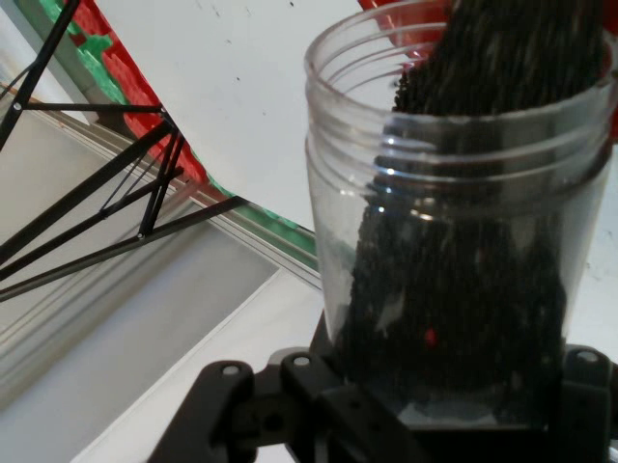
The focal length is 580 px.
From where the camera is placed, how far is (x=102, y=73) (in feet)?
3.552

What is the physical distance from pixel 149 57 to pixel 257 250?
0.386 meters

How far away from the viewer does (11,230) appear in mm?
1475

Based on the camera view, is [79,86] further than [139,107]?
Yes

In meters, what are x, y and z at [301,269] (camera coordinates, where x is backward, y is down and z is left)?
(-0.830, 0.055, 0.011)

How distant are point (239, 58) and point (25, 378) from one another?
0.753m

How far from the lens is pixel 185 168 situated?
1.087 meters

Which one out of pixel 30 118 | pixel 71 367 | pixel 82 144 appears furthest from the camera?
pixel 30 118

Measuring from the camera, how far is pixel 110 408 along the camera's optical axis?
85.0 centimetres

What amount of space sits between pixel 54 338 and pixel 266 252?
0.413 m

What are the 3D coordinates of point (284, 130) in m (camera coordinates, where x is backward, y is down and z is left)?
(-0.504, -0.087, 0.022)

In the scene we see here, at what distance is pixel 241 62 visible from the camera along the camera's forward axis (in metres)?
0.473

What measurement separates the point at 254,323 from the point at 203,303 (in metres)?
0.121

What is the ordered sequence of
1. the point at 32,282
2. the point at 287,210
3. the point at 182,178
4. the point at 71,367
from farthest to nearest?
the point at 182,178, the point at 71,367, the point at 32,282, the point at 287,210

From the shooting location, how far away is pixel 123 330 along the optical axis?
96.6 cm

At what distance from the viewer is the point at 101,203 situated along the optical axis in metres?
1.281

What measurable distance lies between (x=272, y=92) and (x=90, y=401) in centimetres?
62.3

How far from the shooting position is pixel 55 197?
4.985 feet

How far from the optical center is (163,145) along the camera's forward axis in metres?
1.114

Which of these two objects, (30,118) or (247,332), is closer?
(247,332)

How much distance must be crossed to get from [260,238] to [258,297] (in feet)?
0.299

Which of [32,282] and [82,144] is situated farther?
[82,144]

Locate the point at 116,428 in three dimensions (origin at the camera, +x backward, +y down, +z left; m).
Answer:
(-0.819, 0.275, 0.268)
